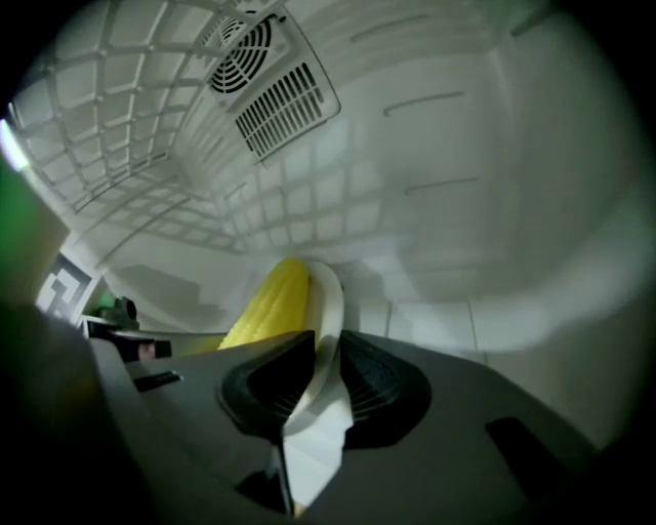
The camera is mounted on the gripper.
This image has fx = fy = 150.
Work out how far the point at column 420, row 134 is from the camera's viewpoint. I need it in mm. 77 mm
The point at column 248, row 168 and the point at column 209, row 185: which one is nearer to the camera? The point at column 248, row 168
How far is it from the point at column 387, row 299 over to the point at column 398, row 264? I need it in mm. 39 mm
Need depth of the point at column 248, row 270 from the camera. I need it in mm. 260 mm
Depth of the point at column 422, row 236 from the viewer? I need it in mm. 121 mm
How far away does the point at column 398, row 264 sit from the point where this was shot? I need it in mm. 146 mm
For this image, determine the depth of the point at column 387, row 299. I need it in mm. 130 mm
